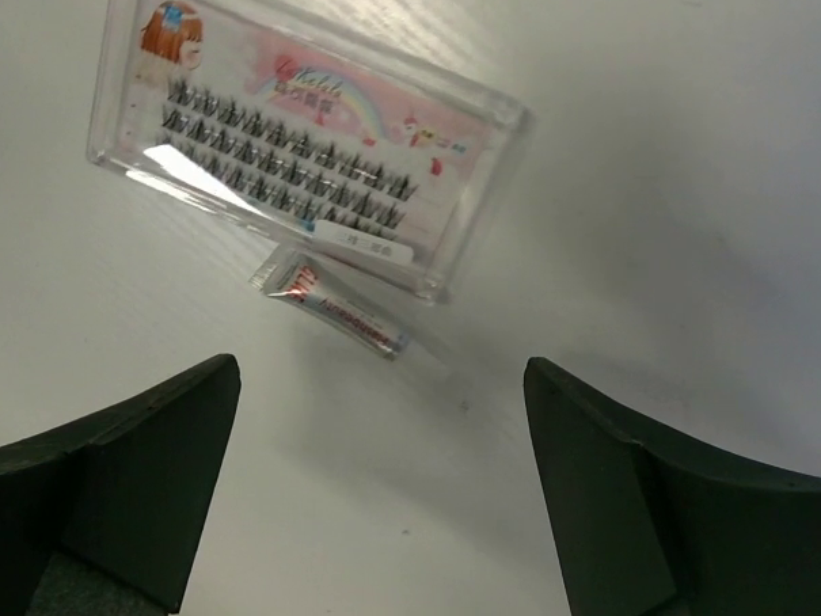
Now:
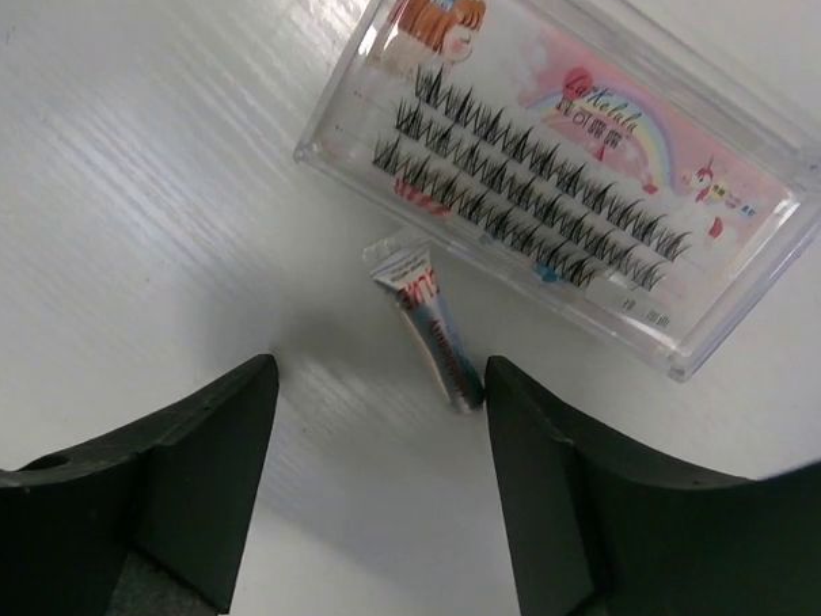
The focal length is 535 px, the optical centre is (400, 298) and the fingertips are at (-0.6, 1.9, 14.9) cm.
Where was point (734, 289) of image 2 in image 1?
[470, 218]
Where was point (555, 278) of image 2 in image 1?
[314, 228]
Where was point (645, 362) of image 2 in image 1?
[414, 294]
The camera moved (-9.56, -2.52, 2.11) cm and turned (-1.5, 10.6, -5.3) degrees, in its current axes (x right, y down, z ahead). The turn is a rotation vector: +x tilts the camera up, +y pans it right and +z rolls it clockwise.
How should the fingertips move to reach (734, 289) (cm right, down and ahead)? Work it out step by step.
In image 1: (470, 218)
Lens distortion: small
With the camera's turn undone = (470, 218) rotated by (1.5, -10.6, 5.3) degrees = (379, 207)
Disparity in x = 379 − 734 = -355 px
Pixels from centre = 379 − 400 = -21 px
Depth = (focal length × move right − pixels from centre × move ahead) ÷ disparity = (535 × (-9.56) − (-21) × 2.11) ÷ (-355) = (-5114.6 − (-44.31)) ÷ (-355) = -5070.29 ÷ (-355) = 14.3 cm
Right of the camera ≈ 9.1 cm
Down from the camera ≈ -0.2 cm
Offset = (right, down, depth) − fingertips = (9.1, -0.2, 14.3) − (-0.6, 1.9, 14.9) = (9.7, -2.1, -0.6) cm
Between the fingers? no
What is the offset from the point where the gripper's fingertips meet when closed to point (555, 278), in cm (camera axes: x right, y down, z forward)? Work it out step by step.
In image 1: (314, 228)
Lens distortion: small
With the camera's turn undone = (314, 228) rotated by (1.5, -10.6, 5.3) degrees = (216, 197)
Disparity in x = 216 − 555 = -339 px
Pixels from centre = 216 − 400 = -184 px
Depth = (focal length × move right − pixels from centre × move ahead) ÷ disparity = (535 × (-9.56) − (-184) × 2.11) ÷ (-339) = (-5114.6 − (-388.24)) ÷ (-339) = -4726.36 ÷ (-339) = 13.9 cm
Right of the camera = (x − centre x) × depth ÷ focal length = (555 − 400) × 13.9 ÷ 535 = 4.0 cm
Down from the camera = (y − centre y) × depth ÷ focal length = (278 − 298) × 13.9 ÷ 535 = -0.5 cm
Offset = (right, down, depth) − fingertips = (4.0, -0.5, 13.9) − (-0.6, 1.9, 14.9) = (4.6, -2.4, -1.0) cm
Between the fingers? no
